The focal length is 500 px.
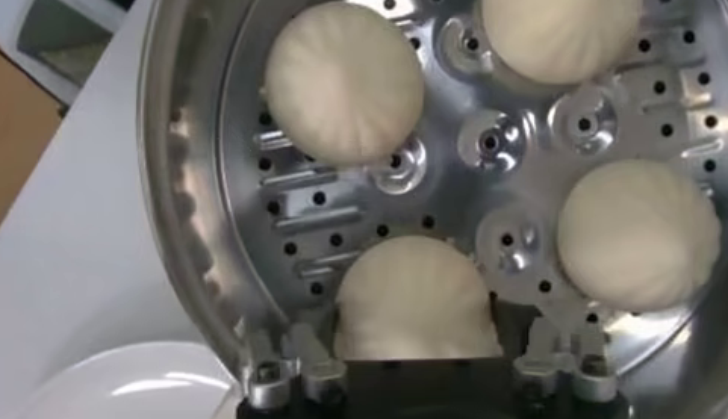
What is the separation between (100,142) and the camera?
0.42 meters

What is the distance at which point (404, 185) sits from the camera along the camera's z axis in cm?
25.3

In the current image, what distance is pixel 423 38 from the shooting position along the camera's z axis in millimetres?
250

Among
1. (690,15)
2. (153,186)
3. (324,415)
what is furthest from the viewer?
(690,15)

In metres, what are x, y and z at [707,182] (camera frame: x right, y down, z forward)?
(0.167, -0.013, 0.228)

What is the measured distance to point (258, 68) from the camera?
25.3 cm

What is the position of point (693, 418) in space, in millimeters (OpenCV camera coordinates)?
(136, 86, 193)

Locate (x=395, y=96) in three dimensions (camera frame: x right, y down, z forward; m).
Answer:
(0.014, -0.050, 0.220)

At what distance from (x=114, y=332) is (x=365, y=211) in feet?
0.93

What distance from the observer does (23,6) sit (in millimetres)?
933

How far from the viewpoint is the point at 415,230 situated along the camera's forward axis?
253 millimetres

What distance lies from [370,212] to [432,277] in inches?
1.85

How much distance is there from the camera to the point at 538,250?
24.5cm

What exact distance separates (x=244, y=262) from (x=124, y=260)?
0.22 m

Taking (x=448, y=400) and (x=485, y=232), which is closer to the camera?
(x=448, y=400)

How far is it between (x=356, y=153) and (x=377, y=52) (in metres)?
0.04

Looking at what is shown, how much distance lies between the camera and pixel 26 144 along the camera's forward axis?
120.7cm

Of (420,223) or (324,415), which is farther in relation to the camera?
(420,223)

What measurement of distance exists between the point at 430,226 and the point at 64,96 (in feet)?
3.10

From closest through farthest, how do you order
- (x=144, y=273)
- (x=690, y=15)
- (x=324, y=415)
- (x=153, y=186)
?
(x=324, y=415) < (x=153, y=186) < (x=690, y=15) < (x=144, y=273)

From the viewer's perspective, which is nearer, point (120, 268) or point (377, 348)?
point (377, 348)

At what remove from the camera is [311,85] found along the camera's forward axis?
0.703 feet

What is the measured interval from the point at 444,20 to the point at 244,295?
0.17 m
